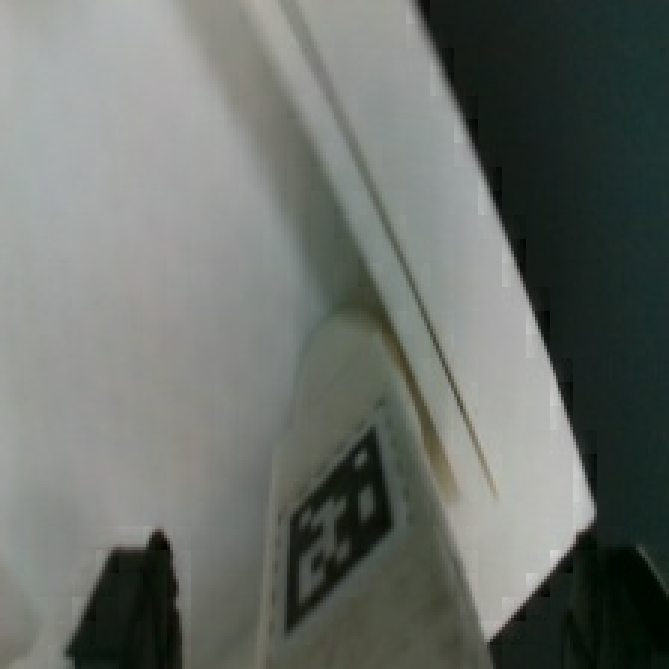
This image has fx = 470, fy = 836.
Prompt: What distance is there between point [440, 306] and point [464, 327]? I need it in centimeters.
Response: About 0.7 centimeters

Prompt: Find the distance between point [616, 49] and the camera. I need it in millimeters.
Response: About 133 millimeters

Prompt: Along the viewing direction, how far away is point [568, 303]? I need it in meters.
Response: About 0.144 meters

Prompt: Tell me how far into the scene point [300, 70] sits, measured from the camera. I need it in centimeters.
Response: About 10.0 centimeters

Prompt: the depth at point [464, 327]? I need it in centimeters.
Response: About 11.3 centimeters

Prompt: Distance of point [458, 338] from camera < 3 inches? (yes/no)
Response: No

